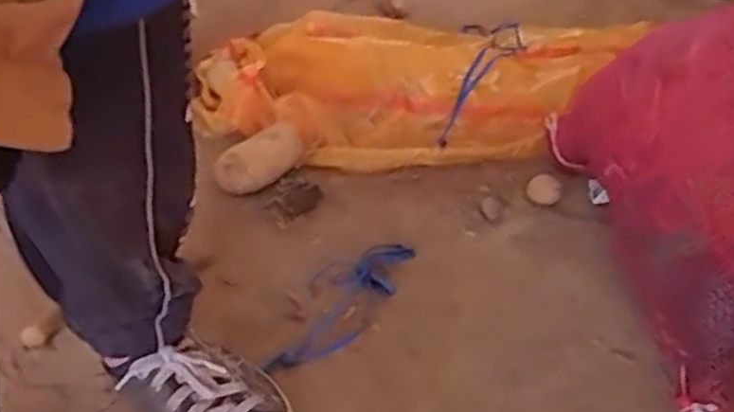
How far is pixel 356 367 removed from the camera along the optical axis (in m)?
0.663

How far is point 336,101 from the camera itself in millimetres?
926

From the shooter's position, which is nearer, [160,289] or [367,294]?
[160,289]

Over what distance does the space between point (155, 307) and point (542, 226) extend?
0.439 metres

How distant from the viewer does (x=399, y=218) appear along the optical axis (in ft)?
2.670

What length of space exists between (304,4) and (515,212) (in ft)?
2.085

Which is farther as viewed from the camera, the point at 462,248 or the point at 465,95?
the point at 465,95

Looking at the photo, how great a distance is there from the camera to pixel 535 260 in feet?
2.535

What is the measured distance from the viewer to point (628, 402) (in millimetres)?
618

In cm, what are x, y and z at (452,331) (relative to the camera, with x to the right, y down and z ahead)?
(8.4, 12.2, 70.5)

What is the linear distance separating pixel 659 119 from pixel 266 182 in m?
0.427

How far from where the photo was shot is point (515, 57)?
39.08 inches

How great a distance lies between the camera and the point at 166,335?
590 mm

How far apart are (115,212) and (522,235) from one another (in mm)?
475

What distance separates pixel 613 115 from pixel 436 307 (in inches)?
10.76

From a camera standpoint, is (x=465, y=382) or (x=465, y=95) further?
(x=465, y=95)

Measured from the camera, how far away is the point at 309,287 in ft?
2.453

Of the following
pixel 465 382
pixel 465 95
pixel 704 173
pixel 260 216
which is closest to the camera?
pixel 704 173

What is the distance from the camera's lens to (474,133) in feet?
3.016

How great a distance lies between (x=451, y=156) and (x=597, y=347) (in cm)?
32.7

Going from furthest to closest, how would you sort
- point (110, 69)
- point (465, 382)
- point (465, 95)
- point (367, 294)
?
1. point (465, 95)
2. point (367, 294)
3. point (465, 382)
4. point (110, 69)

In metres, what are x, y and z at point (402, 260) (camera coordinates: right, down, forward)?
(0.039, 0.058, 0.771)

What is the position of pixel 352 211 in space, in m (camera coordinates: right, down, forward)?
(-0.013, 0.007, 0.825)
